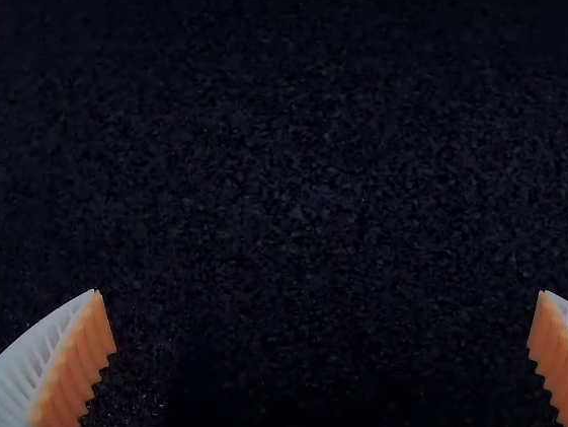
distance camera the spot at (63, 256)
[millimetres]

154 millimetres from the camera.

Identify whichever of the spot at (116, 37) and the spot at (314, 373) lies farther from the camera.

The spot at (116, 37), by depth.

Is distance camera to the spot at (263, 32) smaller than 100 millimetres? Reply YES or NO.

NO

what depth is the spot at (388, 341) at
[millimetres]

Around 142 millimetres.

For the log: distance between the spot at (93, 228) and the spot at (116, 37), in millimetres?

About 70 millimetres, straight-line.

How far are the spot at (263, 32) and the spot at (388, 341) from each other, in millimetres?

The distance is about 104 millimetres.

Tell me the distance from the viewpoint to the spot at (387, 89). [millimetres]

Maybe 166 millimetres.

